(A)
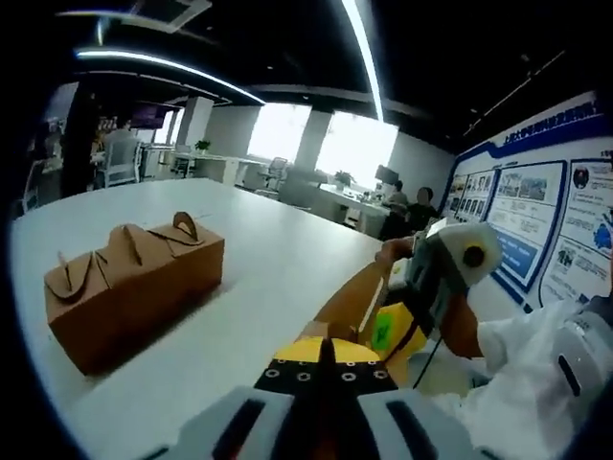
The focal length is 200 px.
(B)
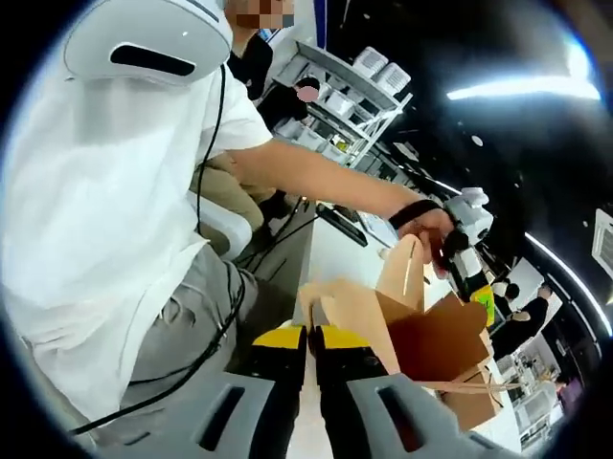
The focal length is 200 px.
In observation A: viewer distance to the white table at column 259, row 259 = 0.43 meters
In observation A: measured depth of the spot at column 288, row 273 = 0.41 meters
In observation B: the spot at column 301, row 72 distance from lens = 2.46 meters
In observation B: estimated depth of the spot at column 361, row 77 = 1.66 meters
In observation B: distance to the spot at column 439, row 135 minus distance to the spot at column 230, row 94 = 2.90 meters
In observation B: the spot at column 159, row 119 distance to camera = 0.14 meters
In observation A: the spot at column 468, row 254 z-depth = 0.16 meters
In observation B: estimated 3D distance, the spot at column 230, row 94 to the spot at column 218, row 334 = 0.33 meters
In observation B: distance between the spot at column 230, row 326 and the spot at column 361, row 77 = 2.38 meters
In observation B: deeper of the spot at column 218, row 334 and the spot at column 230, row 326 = The spot at column 230, row 326
